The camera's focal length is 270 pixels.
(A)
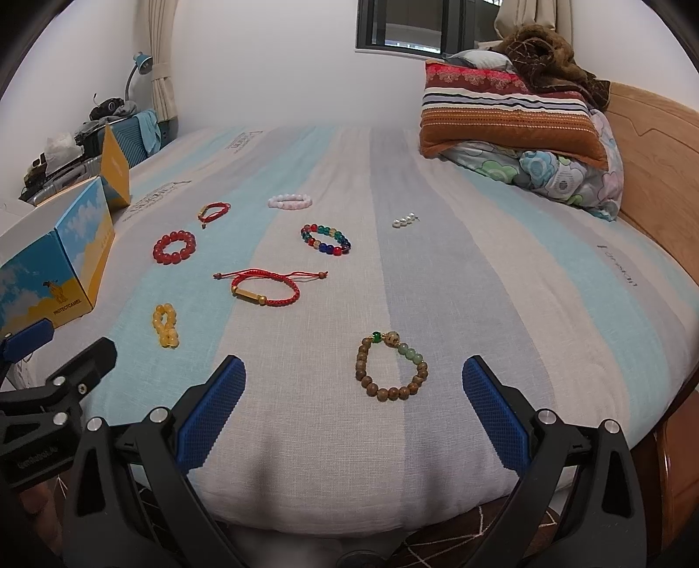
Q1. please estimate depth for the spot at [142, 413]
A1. 14.7 centimetres.

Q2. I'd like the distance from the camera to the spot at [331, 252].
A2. 31.9 centimetres.

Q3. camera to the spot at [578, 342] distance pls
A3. 22.3 centimetres.

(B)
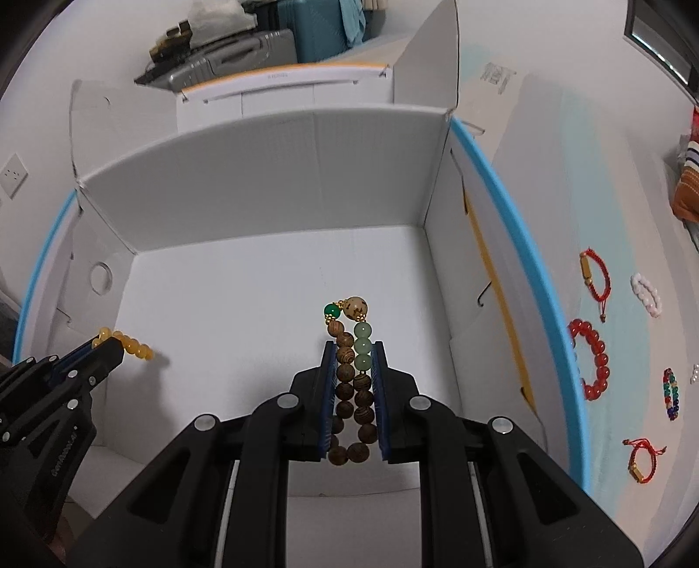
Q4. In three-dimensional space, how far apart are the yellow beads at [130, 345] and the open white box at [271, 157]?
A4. 16.1 centimetres.

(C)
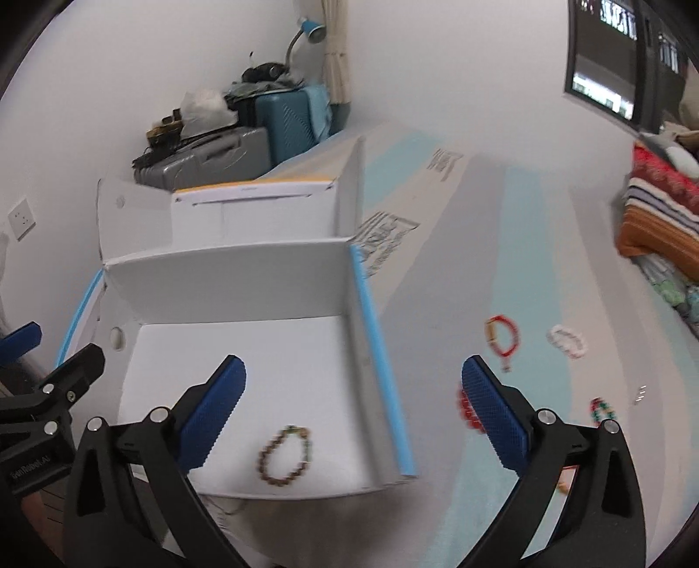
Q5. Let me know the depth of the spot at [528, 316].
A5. 38.1 centimetres.

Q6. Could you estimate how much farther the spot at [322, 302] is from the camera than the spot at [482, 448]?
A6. 10.6 centimetres.

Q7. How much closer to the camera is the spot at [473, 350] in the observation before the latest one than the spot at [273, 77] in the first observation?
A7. 80.9 centimetres.

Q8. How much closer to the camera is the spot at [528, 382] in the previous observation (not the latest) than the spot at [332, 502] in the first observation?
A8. 3.2 centimetres.

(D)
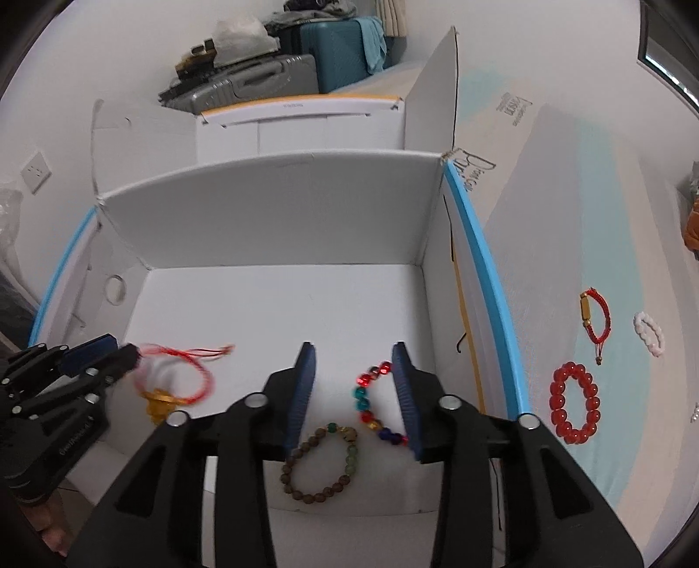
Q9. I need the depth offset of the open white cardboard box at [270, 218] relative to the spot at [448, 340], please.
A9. 4.3 centimetres.

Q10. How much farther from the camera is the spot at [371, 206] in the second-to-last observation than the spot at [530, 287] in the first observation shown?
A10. 32.8 centimetres.

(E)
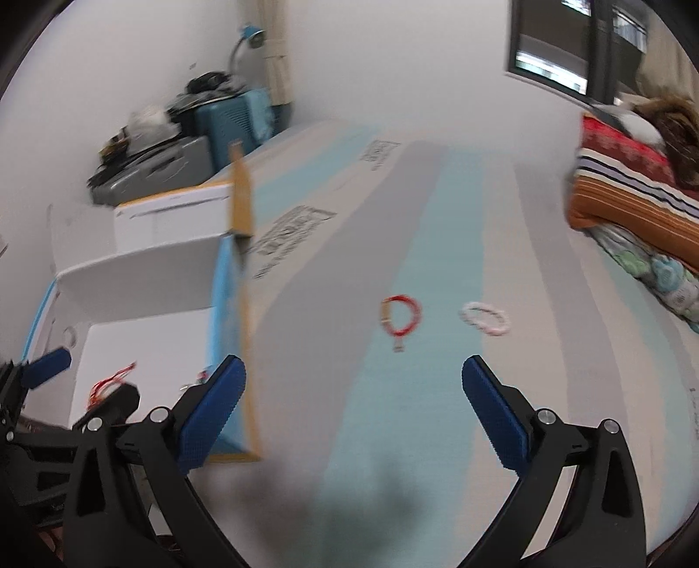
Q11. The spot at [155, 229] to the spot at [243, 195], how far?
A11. 25.4 centimetres.

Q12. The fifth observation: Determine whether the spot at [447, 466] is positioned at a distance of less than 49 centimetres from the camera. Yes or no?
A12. Yes.

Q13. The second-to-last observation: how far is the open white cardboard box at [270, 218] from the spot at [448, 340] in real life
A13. 16.8 centimetres.

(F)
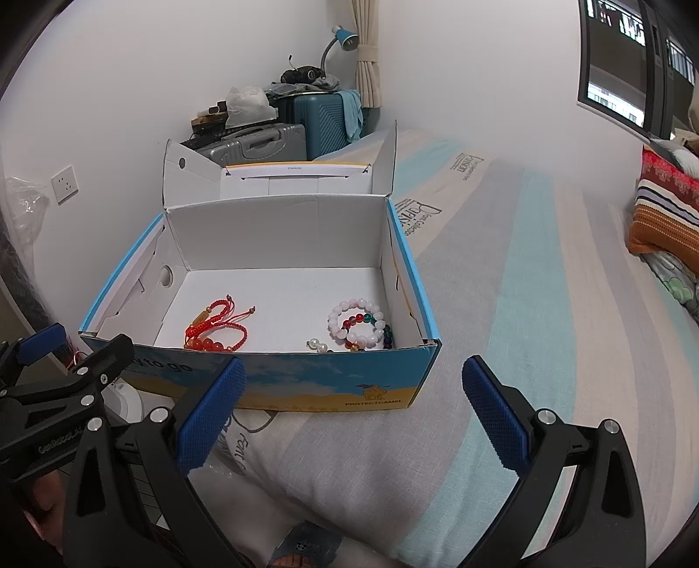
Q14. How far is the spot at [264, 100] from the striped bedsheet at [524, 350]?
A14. 103.9 centimetres.

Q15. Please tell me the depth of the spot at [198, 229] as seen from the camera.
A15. 34.9 centimetres.

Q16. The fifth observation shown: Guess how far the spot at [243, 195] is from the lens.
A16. 38.4 centimetres.

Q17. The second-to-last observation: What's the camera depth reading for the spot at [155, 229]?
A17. 44.6 centimetres.

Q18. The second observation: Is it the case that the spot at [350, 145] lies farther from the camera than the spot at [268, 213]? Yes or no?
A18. No.

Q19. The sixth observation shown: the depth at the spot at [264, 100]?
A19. 76.2 centimetres.

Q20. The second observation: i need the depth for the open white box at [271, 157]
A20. 17.3 centimetres.

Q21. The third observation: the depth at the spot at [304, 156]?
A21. 85.2 centimetres.

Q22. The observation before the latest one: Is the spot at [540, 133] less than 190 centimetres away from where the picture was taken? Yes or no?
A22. Yes.

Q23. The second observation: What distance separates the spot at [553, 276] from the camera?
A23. 22.7 centimetres.

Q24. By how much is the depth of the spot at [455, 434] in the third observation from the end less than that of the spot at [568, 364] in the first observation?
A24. 13.9 centimetres.

